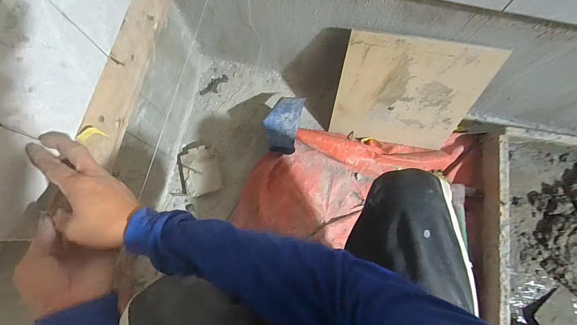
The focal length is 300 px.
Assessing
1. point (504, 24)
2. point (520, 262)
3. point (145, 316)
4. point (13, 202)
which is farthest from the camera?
point (520, 262)

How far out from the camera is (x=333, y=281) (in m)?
0.29

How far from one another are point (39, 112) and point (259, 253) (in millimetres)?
307

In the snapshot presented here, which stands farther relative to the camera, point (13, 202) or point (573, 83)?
point (573, 83)

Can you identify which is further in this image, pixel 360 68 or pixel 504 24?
pixel 360 68

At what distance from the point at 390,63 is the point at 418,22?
0.09 m

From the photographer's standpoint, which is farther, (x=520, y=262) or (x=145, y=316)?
(x=520, y=262)

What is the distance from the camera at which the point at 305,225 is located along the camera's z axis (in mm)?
730

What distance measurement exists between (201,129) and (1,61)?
1.679 feet

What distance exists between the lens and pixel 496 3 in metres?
0.44

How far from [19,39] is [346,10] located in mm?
482

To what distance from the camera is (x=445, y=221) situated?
1.249 ft

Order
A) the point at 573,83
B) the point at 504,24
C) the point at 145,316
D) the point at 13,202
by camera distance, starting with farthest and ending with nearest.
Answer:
the point at 573,83
the point at 504,24
the point at 13,202
the point at 145,316

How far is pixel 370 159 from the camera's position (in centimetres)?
73.4

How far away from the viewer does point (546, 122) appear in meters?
0.78

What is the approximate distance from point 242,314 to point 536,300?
28.27 inches

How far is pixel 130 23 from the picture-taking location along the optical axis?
0.47 metres

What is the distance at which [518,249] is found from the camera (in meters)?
0.70

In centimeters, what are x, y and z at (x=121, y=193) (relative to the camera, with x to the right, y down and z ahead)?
(-18.9, 3.5, 33.5)

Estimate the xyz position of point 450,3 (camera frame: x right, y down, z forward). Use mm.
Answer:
(265, -259, 484)

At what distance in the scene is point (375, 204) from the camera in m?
0.41

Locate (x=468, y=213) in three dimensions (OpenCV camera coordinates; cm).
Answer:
(45.4, 12.9, 74.7)

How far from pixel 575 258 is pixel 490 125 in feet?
1.14
